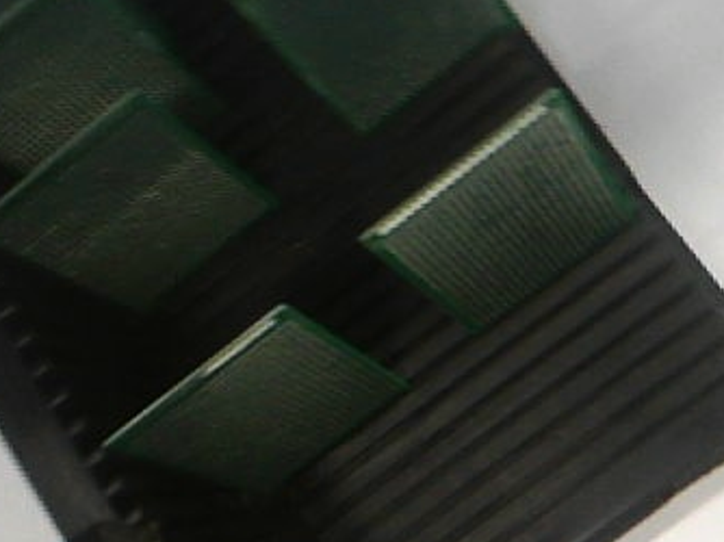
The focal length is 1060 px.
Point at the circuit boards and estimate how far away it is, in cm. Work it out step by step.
Location: (499, 207)
Edges: (421, 288), (597, 153)
Size in pixels = sqrt((597 - 421)^2 + (288 - 153)^2) = 222 px
Physical size ≈ 6.0 cm
Distance = focal length * physical size / size in pixels = 1060 * 6.0 / 222 = 28.6 cm
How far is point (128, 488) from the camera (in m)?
0.27
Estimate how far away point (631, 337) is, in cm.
31.9
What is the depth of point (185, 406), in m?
0.28
